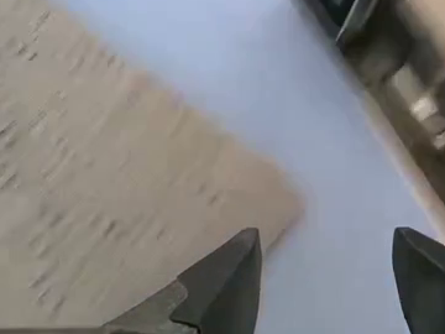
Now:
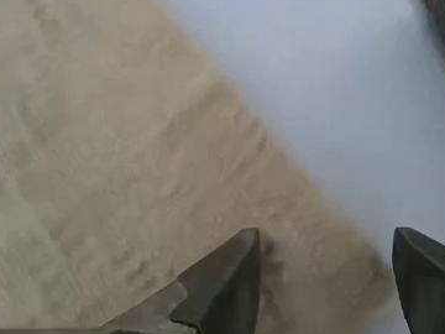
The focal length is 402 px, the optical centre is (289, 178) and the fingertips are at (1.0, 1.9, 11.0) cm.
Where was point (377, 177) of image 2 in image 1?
[282, 126]
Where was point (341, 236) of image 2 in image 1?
[265, 170]
